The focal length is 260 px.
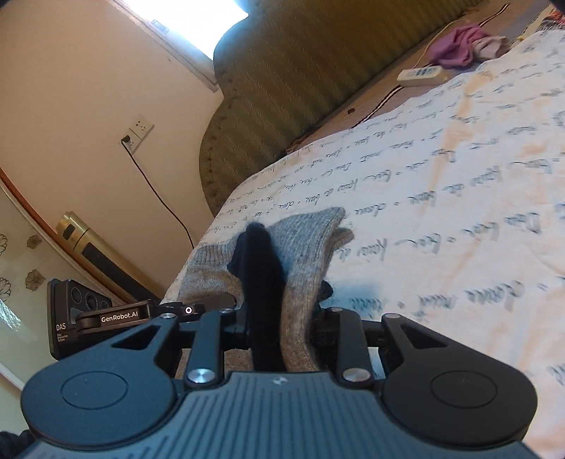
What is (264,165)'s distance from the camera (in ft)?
3.429

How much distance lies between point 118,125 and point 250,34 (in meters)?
0.674

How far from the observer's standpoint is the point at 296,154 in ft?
2.128

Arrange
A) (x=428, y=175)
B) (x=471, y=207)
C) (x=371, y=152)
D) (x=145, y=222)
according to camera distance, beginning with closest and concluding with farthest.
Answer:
(x=471, y=207), (x=428, y=175), (x=371, y=152), (x=145, y=222)

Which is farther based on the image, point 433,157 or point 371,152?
point 371,152

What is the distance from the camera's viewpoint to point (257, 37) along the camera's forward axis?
0.818 meters

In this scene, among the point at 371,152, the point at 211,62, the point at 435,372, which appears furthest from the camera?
the point at 211,62

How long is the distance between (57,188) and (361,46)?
157.7 cm

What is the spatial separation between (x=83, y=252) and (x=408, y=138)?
1.158 metres

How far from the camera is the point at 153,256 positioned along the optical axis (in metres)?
1.119

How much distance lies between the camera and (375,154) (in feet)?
1.322

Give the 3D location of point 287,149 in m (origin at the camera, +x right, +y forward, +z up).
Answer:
(0.028, 1.019, 0.350)

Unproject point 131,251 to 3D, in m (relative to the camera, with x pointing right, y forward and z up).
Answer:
(-0.698, 1.092, -0.071)

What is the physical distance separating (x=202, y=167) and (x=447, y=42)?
3.272 feet

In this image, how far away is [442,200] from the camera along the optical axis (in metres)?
0.241

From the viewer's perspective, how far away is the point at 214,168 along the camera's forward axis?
1.029 metres

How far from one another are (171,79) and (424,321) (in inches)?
46.06

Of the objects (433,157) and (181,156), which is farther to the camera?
(181,156)

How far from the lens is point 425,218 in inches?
9.65

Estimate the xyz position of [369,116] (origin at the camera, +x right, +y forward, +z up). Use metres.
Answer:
(0.256, 0.681, 0.350)

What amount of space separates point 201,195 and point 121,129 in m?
0.483

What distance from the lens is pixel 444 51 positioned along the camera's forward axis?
50.3 centimetres

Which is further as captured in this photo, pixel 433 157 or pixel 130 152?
pixel 130 152
